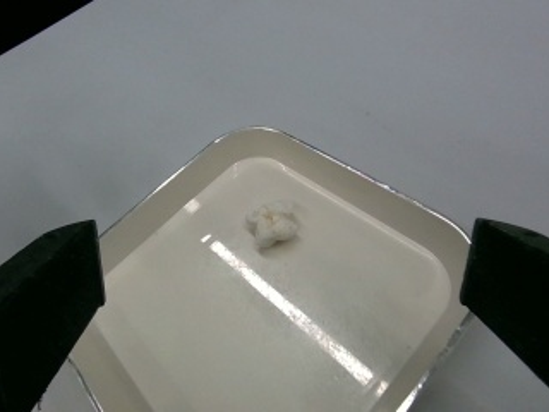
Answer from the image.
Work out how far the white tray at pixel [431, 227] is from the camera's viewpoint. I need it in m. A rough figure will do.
About 0.16 meters from the camera.
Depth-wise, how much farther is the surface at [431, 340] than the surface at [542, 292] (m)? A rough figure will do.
The surface at [431, 340] sits 0.07 meters further back.
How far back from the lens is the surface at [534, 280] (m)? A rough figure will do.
Close to 0.08 meters.
